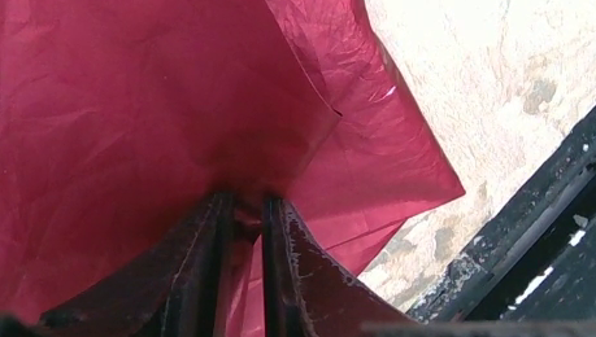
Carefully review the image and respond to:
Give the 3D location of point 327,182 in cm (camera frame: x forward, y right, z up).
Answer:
(15.4, 0.8, -0.3)

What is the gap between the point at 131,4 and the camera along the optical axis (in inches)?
4.68

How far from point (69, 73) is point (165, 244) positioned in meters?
0.047

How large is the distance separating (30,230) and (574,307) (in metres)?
0.209

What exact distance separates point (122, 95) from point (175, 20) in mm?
21

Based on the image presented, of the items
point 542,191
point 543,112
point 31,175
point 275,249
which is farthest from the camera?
point 542,191

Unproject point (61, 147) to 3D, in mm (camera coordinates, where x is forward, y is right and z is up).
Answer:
(126, -54, 5)

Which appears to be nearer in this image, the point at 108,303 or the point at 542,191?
the point at 108,303

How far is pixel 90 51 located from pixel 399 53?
0.266ft

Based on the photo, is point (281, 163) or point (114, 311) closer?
point (114, 311)

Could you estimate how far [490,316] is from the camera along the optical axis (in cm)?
22.4

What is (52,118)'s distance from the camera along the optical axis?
123 millimetres

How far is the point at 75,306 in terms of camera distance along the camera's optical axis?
2.99 inches

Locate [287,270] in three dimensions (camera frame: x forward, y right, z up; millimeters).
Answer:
(94, -2, -16)

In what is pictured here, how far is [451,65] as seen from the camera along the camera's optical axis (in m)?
0.162

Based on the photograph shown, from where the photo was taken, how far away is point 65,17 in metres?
0.116

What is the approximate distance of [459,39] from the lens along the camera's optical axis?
15.9cm

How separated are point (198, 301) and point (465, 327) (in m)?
0.064

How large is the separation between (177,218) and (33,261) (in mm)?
35

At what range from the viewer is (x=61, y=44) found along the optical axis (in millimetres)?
118

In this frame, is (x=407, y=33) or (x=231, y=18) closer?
(x=231, y=18)

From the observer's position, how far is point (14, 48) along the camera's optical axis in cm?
11.5

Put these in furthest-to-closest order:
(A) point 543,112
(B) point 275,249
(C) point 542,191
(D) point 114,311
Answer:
(C) point 542,191 > (A) point 543,112 > (B) point 275,249 > (D) point 114,311
